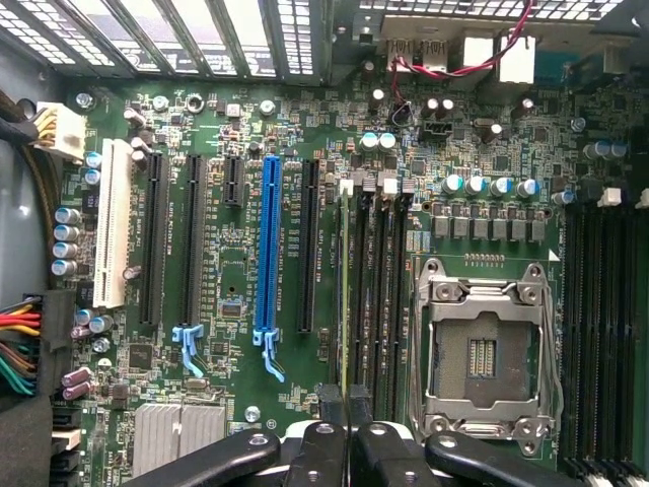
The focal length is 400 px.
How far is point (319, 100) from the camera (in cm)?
21.7
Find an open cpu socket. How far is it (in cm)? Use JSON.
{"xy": [482, 350], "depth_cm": 21.1}
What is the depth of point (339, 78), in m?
0.218
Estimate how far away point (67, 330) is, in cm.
20.4
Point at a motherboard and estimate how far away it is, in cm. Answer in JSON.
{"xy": [231, 268], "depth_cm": 21.4}
